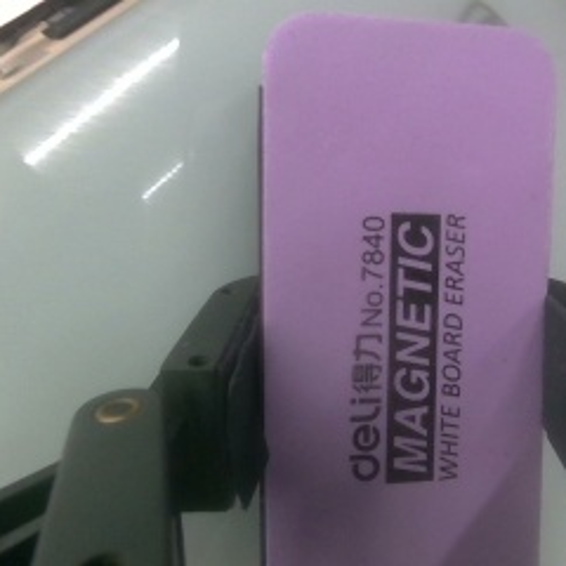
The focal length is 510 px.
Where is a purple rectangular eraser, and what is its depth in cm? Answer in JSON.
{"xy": [411, 102], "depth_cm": 7.9}
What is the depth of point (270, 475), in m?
0.078
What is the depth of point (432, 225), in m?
0.079
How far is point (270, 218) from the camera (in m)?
0.077
